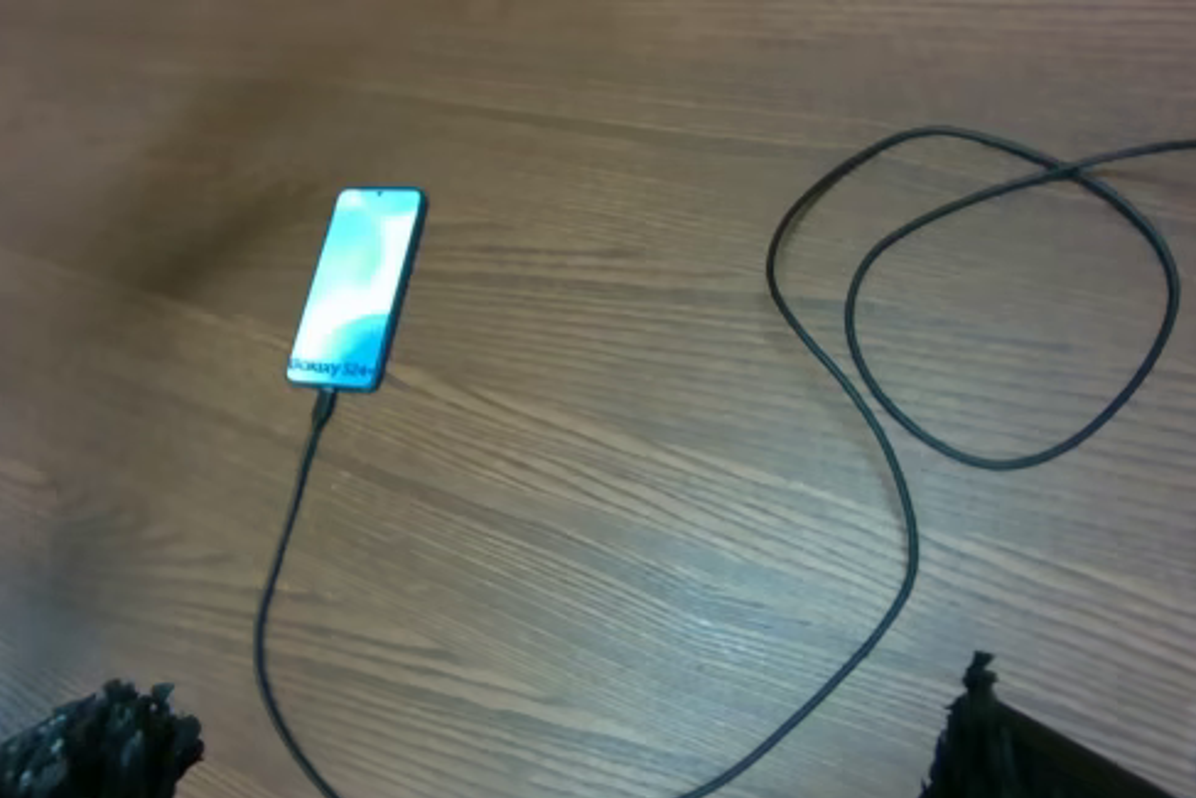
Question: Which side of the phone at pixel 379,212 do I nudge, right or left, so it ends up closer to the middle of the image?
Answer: left

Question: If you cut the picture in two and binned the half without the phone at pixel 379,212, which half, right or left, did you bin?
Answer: right

